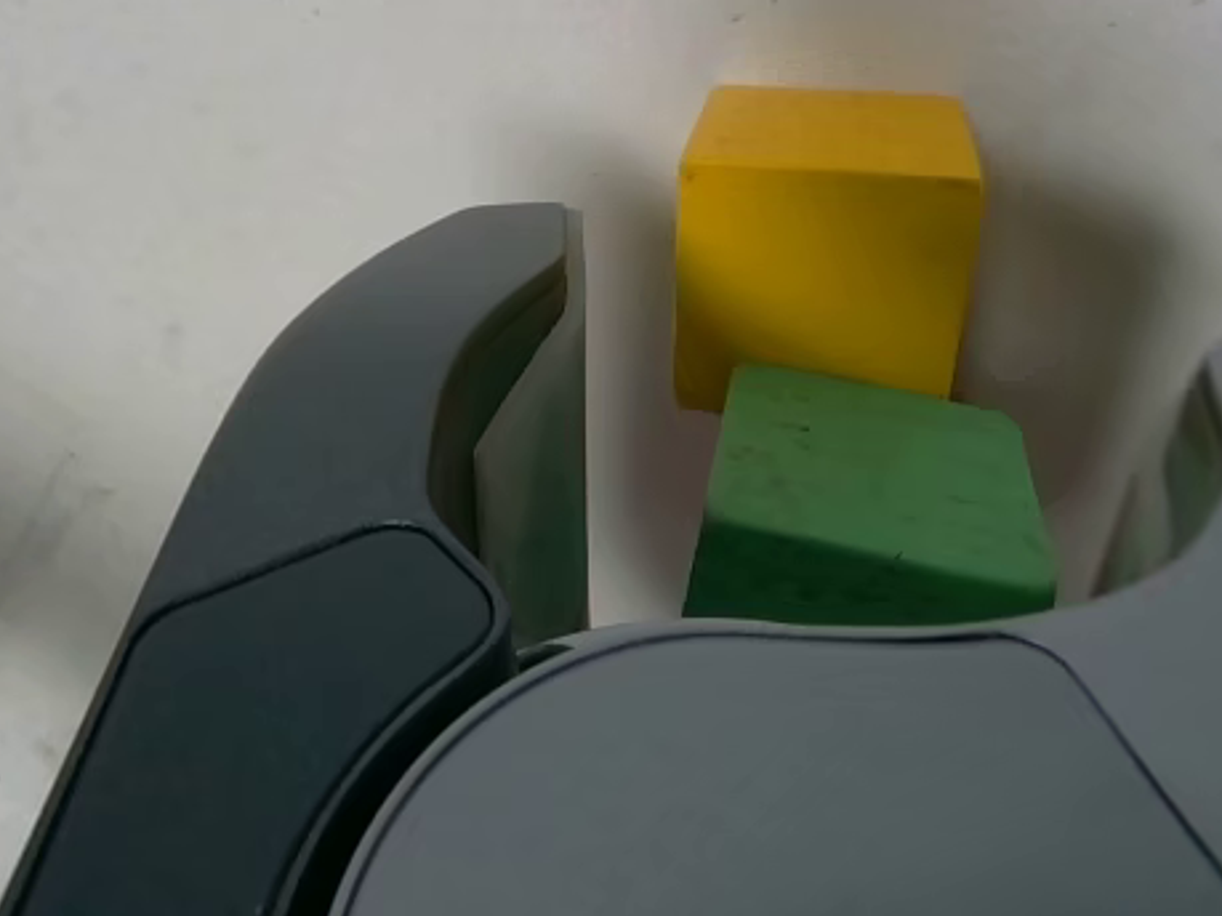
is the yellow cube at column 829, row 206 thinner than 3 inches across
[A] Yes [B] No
A
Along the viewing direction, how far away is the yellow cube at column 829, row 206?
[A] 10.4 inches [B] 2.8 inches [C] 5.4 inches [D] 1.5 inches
C
